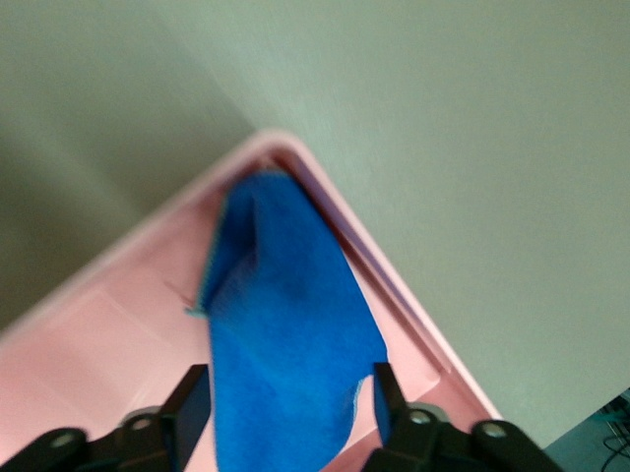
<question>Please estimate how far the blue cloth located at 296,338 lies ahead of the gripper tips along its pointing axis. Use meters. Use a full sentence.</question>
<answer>Measured along the approach axis, the fingertips are short of the blue cloth located at 296,338 by 0.072 m.</answer>
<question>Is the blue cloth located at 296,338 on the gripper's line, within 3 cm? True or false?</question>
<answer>True</answer>
